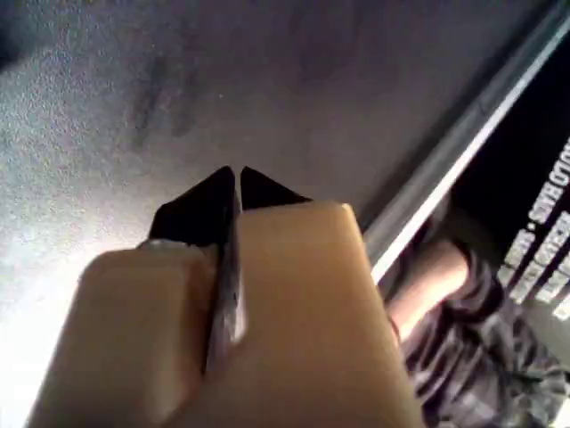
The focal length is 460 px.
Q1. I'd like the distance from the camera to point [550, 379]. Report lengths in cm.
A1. Close to 80.7 cm.

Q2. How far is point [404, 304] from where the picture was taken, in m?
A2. Around 0.736 m.

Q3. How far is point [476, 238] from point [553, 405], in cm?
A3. They're about 33.7 cm apart.

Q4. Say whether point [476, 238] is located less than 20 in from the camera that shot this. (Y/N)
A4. N

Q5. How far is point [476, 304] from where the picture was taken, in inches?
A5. It's 32.5 in away.

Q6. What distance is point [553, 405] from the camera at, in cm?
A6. Point [553, 405] sits about 79.7 cm away.

